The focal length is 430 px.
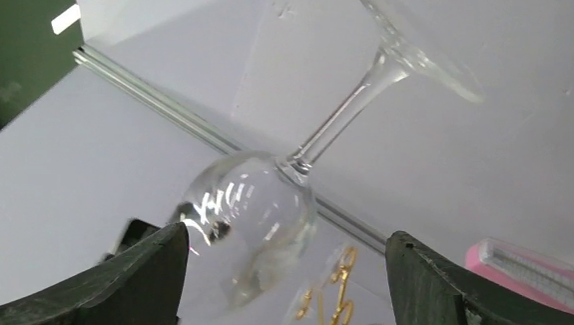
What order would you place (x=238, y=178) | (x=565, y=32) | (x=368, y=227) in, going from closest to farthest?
(x=238, y=178) < (x=565, y=32) < (x=368, y=227)

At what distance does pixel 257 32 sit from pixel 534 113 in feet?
1.25

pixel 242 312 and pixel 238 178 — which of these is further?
pixel 242 312

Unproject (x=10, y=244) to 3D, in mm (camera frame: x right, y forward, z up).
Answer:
(-457, 707, -136)

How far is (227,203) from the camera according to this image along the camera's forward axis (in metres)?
0.21

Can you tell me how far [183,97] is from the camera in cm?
85.2

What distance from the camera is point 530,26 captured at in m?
0.43

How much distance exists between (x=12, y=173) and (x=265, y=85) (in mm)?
471

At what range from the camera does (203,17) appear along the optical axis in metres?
0.67

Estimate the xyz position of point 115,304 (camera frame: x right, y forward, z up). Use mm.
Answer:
(-36, 89, -30)

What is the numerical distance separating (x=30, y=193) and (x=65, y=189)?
0.182 ft

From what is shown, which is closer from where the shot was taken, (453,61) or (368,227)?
(453,61)

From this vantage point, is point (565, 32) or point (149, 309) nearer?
point (149, 309)

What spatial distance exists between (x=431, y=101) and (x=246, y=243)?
43.2 centimetres

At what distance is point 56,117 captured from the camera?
32.42 inches

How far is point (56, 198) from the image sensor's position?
29.82 inches

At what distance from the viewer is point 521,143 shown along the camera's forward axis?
1.762 ft

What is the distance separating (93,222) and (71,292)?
0.73m

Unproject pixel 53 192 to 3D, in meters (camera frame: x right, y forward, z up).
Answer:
(-0.412, 0.761, -0.053)

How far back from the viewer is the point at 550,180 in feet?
1.81

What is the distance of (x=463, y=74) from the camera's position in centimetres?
50.8

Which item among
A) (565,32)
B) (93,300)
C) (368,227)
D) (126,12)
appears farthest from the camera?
(368,227)

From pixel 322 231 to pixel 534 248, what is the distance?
372mm
